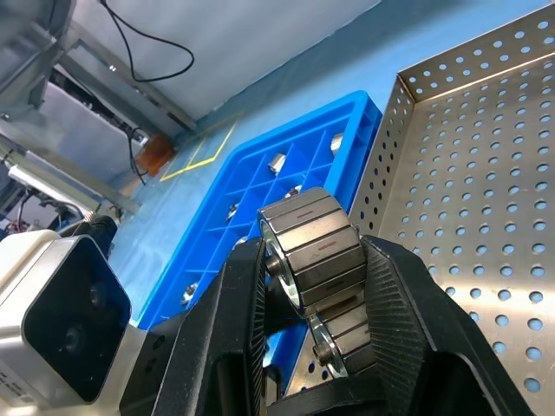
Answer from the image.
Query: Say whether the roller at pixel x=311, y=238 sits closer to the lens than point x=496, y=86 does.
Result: Yes
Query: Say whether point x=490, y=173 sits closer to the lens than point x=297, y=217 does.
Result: No
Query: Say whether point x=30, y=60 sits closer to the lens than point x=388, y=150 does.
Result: No
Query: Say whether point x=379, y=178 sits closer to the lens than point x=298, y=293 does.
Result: No
